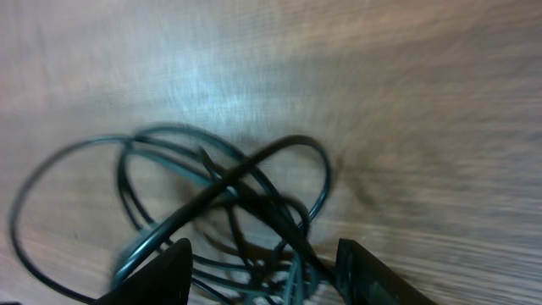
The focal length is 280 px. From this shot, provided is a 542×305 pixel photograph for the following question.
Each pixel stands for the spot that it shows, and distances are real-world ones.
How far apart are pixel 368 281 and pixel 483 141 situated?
82 millimetres

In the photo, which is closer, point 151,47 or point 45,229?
point 151,47

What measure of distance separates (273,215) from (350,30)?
10.2cm

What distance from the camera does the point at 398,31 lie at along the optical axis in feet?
0.40

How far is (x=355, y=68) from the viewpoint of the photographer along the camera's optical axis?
13.1cm

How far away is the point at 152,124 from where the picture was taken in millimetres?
192

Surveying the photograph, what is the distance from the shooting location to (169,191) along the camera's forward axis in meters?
0.19

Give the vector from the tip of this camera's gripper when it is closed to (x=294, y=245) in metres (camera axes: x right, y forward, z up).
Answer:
(0.014, 0.051, -0.015)

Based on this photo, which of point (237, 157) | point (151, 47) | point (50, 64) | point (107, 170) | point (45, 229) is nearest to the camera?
point (237, 157)

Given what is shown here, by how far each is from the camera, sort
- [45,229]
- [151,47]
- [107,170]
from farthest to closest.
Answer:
[45,229] → [107,170] → [151,47]

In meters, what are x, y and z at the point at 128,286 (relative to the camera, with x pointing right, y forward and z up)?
(-0.031, 0.061, -0.030)

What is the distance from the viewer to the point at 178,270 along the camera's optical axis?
79 millimetres

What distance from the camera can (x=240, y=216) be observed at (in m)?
0.16

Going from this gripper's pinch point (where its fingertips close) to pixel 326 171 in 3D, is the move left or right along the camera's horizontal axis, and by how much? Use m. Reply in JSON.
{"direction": "right", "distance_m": 0.030}

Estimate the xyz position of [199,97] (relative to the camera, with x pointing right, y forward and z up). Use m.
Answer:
(-0.043, 0.173, 0.035)

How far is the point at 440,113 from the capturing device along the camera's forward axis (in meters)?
0.12

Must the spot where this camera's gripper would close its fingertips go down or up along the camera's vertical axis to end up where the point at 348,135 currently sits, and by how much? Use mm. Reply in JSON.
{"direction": "up", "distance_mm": 43}

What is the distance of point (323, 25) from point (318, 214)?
3.77 inches

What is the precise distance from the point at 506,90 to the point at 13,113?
15.63 inches

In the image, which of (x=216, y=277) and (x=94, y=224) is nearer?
(x=216, y=277)

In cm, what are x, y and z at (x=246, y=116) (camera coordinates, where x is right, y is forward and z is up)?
(-1.3, 15.9, 2.0)

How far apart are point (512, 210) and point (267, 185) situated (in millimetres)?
109

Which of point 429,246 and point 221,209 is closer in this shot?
point 429,246

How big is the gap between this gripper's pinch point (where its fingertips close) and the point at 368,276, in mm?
36

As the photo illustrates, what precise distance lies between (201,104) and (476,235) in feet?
0.51

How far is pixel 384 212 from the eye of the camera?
0.423 ft

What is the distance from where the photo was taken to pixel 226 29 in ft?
0.53
